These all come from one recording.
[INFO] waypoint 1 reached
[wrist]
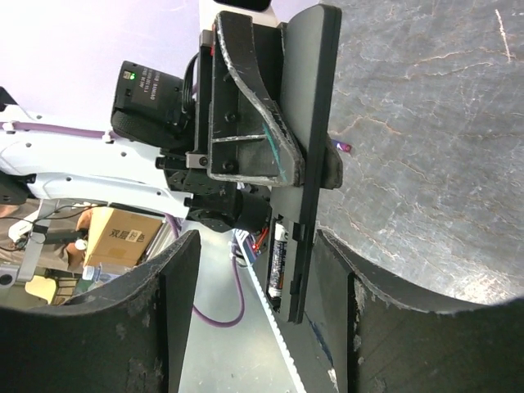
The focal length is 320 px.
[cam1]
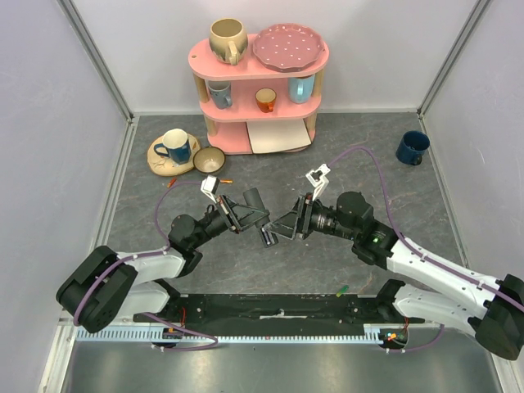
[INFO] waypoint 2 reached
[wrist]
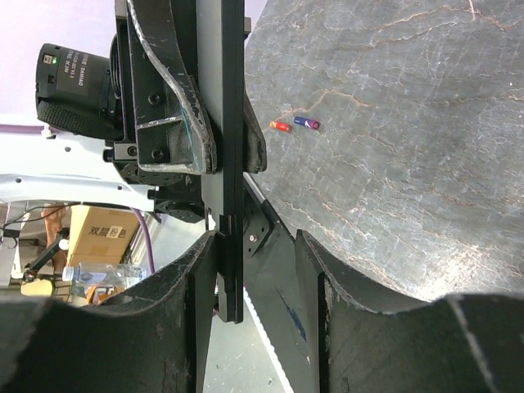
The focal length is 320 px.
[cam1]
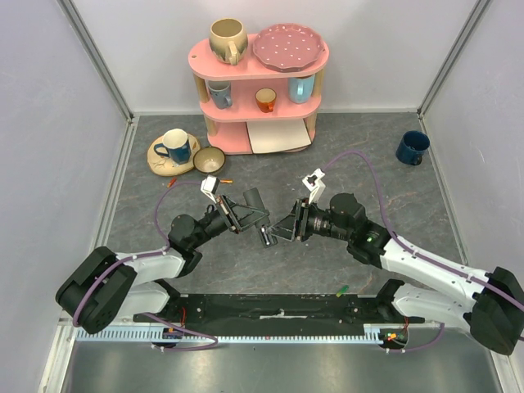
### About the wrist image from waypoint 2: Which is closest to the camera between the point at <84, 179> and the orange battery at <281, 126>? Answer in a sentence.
In the comparison between the point at <84, 179> and the orange battery at <281, 126>, the closer to the camera is the point at <84, 179>.

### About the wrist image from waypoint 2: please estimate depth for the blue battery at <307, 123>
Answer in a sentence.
The camera sees the blue battery at <307, 123> at a depth of 42.3 cm.

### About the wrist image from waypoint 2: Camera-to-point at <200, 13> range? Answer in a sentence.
The point at <200, 13> sits 13.2 cm from the camera.

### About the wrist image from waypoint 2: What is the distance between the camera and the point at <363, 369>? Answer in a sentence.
The point at <363, 369> sits 6.2 cm from the camera.

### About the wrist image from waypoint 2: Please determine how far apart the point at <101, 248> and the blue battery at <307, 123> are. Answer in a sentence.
The vector from the point at <101, 248> to the blue battery at <307, 123> has a length of 76.9 cm.

